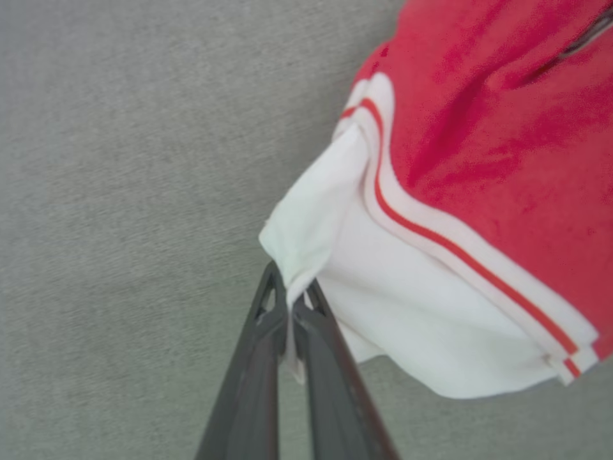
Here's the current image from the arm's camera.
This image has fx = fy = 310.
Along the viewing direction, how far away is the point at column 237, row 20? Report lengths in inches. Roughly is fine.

Its depth is about 6 inches.

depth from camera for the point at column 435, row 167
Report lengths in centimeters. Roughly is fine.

The point at column 435, row 167 sits about 13 centimeters away.

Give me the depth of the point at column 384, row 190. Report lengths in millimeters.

Close to 122 millimeters.

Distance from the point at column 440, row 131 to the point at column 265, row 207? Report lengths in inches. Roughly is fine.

About 3 inches, straight-line.

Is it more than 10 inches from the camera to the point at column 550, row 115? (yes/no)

No.

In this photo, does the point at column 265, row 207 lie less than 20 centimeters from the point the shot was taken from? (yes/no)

Yes.

